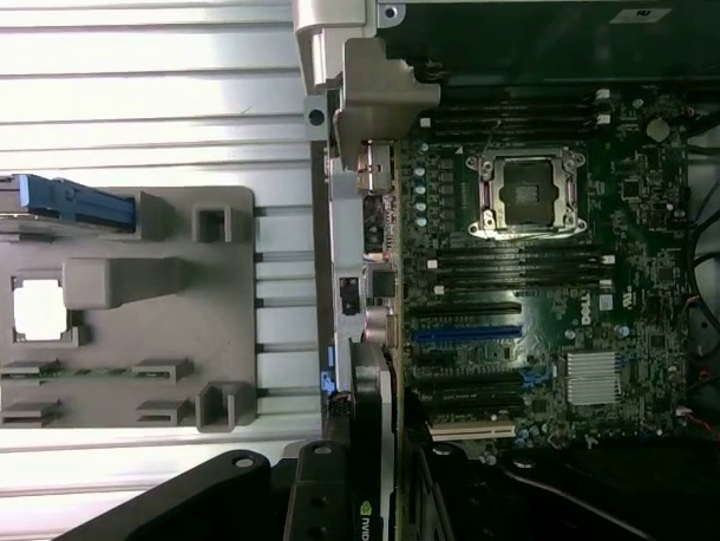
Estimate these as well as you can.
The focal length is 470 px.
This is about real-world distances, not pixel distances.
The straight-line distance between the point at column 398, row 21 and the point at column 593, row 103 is 22.5 cm.
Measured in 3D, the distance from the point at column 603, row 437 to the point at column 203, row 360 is 35.4 cm.
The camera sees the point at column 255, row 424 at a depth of 40.8 cm.
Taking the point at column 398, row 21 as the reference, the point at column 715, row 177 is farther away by 17.2 cm.
